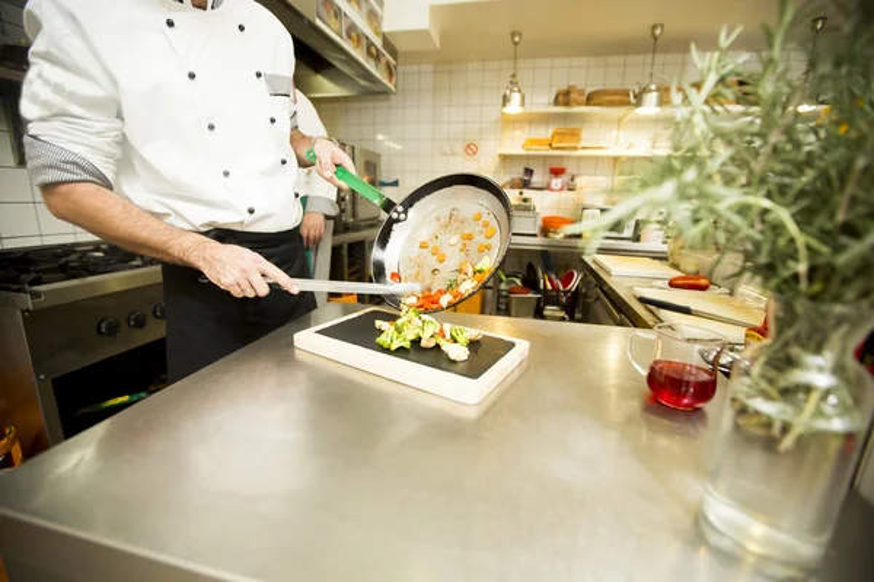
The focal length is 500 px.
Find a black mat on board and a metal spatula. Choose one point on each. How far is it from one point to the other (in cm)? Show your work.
Black mat on board: at (417, 354), depth ~ 76.3 cm
Metal spatula: at (345, 287), depth ~ 79.3 cm
Gap in the image plane ~ 15.3 cm
Depth gap = 79.3 - 76.3 = 3.0 cm
Straight-line distance = sqrt(gap in the image plane**2 + depth gap**2) = sqrt(15.3**2 + 3.0**2) = 15.6 cm
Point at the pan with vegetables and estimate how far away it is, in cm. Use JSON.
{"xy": [439, 237], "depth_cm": 99.3}
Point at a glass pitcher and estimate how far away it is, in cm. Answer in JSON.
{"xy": [679, 364], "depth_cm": 67.9}
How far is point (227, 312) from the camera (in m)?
1.004
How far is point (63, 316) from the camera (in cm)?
105.4
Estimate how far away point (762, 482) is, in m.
0.431
